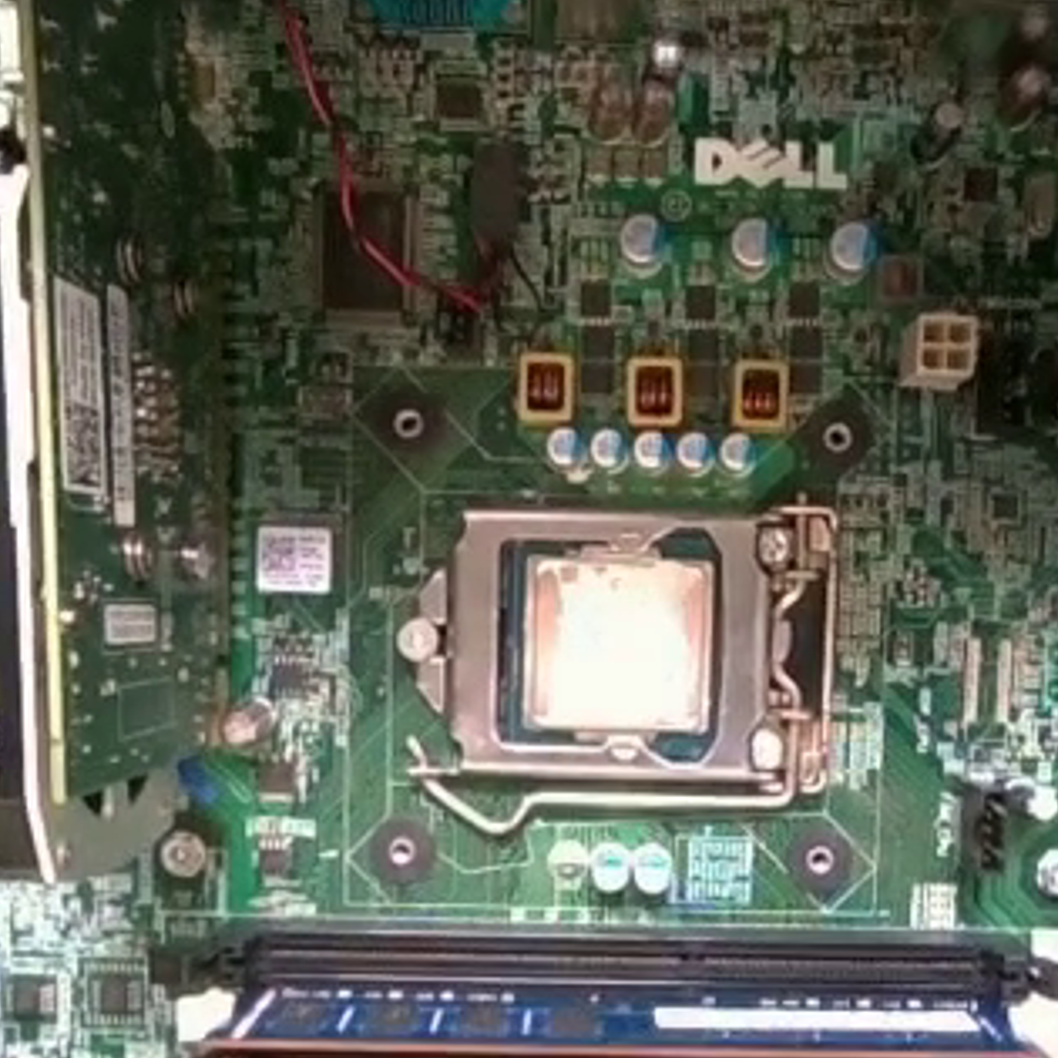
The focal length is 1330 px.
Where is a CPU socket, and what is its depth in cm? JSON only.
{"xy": [619, 656], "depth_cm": 23.1}
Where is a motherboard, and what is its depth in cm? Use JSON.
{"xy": [418, 478], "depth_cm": 23.2}
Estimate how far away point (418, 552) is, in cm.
23.3
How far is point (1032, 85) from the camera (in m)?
0.22
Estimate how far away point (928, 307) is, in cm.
23.2
